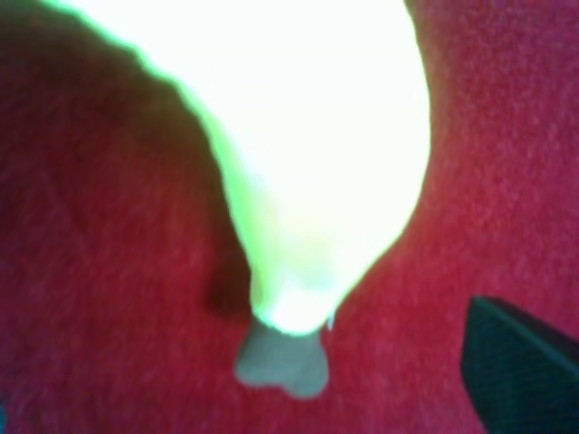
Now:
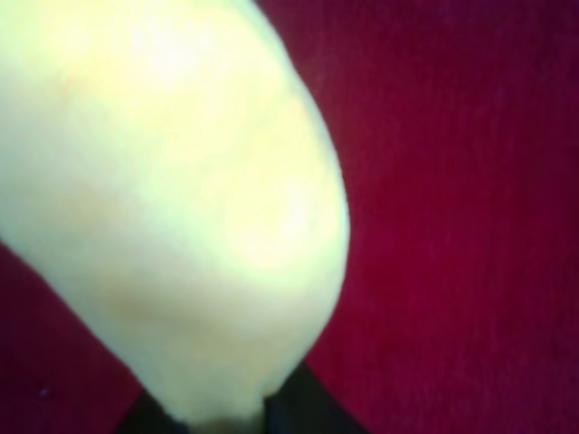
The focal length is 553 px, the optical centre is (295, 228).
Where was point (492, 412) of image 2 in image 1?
out of view
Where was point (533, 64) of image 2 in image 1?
out of view
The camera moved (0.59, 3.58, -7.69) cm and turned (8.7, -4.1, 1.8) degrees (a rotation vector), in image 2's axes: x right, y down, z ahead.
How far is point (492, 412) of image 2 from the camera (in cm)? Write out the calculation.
In image 1: out of view, so can't triangulate
Depth ≈ 25.6 cm
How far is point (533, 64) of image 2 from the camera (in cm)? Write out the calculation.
In image 1: out of view, so can't triangulate
Depth ≈ 21.9 cm
